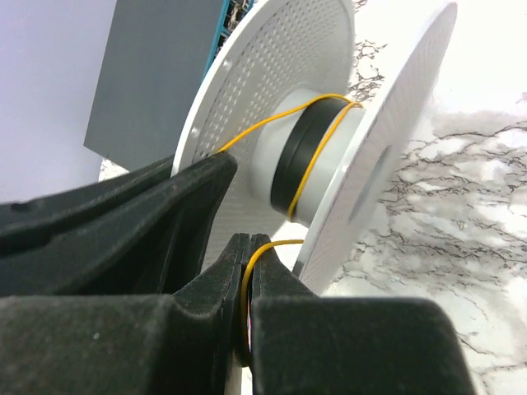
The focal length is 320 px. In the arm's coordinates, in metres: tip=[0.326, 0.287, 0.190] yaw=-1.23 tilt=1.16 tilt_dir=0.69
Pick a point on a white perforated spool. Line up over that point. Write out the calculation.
White perforated spool: pixel (291, 45)
Where the gripper would land: (381, 245)
Gap right in the image ≈ 0.018 m, ignoring height (the point only appears left of the landing spot because of the viewpoint)
Gap up in the image ≈ 0.096 m
Image right, in the arm's axes = (cos(yaw), sin(yaw)) = (cos(-1.23), sin(-1.23)) = (0.334, -0.942)
Image up, in the arm's axes = (-sin(yaw), cos(yaw)) = (0.942, 0.334)
Move = gap right × image right + gap up × image up = 0.018 × (0.334, -0.942) + 0.096 × (0.942, 0.334) = (0.096, 0.015) m
Target = tip + move = (0.326, 0.287) + (0.096, 0.015) = (0.422, 0.302) m
Distance to move = √(0.096² + 0.015²) = 0.097 m
Already lined up (within 0.02 m)? 0.097 ≥ 0.02, so no
